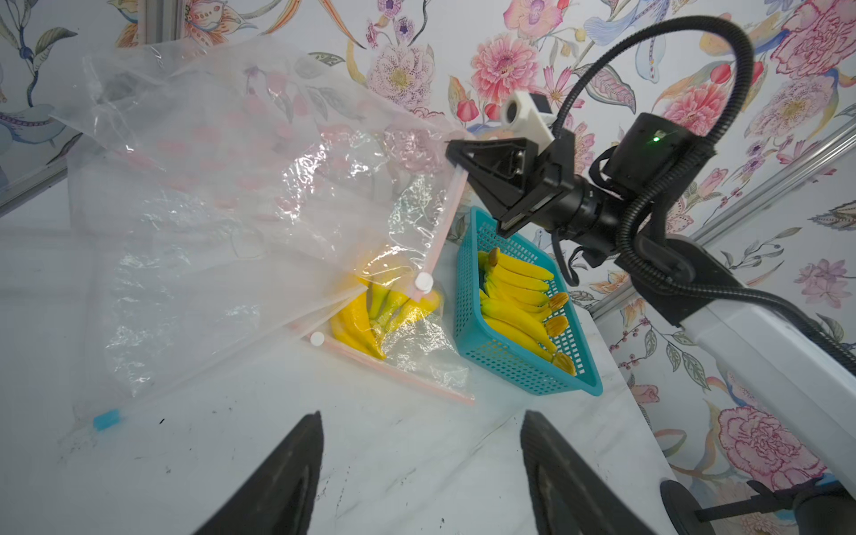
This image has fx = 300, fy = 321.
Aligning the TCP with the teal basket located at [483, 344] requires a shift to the right.
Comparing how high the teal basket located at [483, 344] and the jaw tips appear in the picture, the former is higher.
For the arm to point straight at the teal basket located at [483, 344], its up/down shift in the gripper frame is 227 mm down.
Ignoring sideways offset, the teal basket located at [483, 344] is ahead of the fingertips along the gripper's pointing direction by 294 mm.
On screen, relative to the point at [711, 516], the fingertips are higher.
